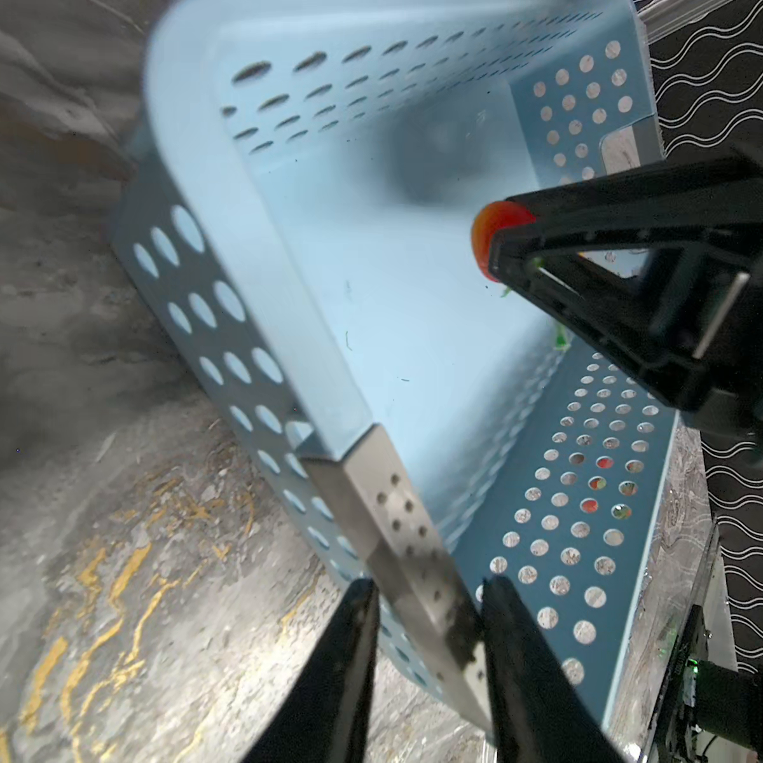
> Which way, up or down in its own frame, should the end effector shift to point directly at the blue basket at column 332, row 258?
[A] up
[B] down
A
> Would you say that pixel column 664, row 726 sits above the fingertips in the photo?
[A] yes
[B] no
B
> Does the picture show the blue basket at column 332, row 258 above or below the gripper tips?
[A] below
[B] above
B
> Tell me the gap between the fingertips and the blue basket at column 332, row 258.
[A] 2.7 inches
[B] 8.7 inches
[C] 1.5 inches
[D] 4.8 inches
D
